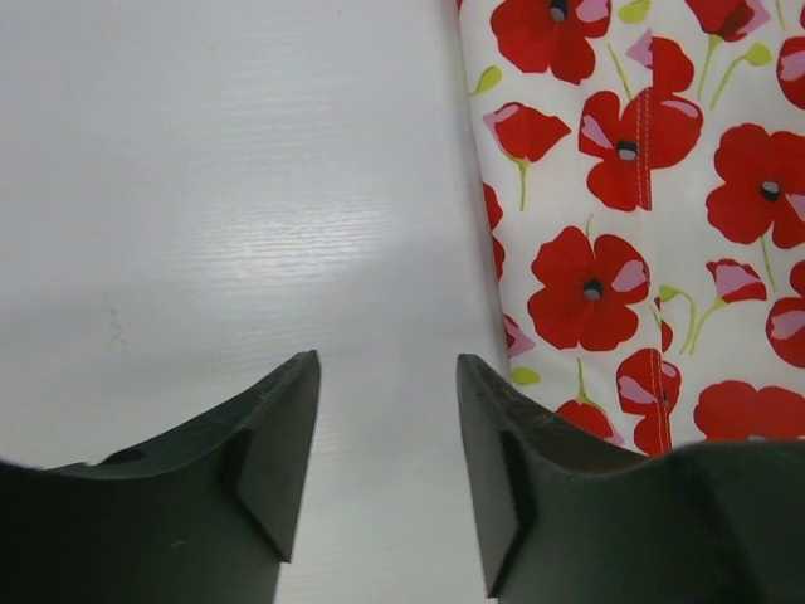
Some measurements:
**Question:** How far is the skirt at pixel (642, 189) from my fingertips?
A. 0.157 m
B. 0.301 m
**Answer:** A

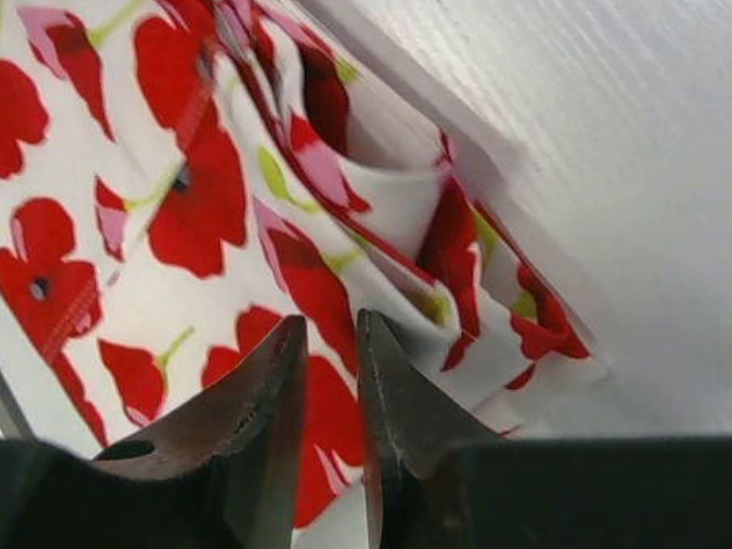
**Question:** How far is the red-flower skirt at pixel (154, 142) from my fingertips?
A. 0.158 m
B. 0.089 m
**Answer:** B

